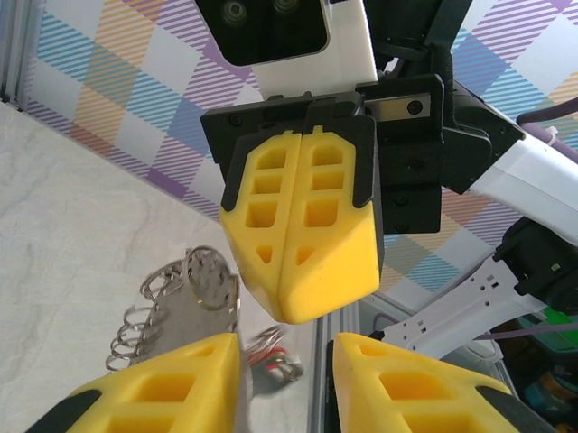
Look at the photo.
> Ranking the point at (560, 101) and the point at (435, 362) by distance from the camera, which comes out farther?
the point at (560, 101)
> In this picture, how far from the camera is the point at (89, 246)?
523 millimeters
> Estimate how far from the lens the point at (397, 32) is.
187 millimeters
> depth from camera for the point at (248, 213)
117 millimeters
> Tell me how far into the scene the point at (420, 320) sits, measured from the camera.
473 millimeters
> Compute the depth of the point at (103, 258) in camera coordinates.
522 millimeters
